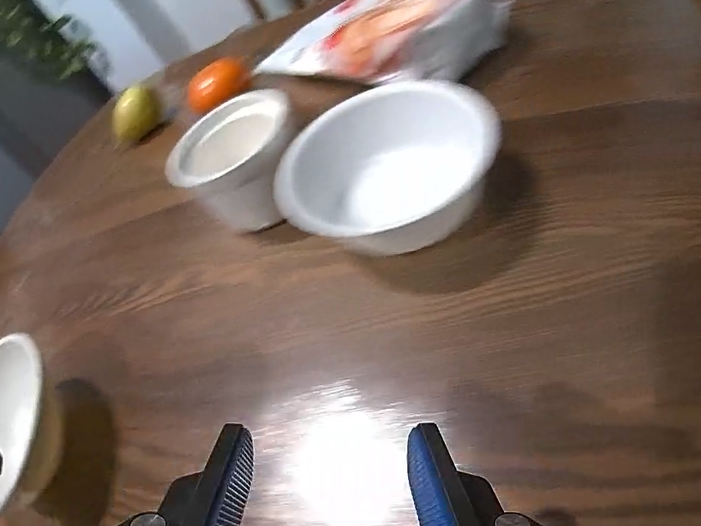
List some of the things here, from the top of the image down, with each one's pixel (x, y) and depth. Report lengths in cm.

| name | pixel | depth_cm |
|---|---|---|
| orange fruit | [223, 79] | 38.6 |
| green pear | [136, 113] | 45.3 |

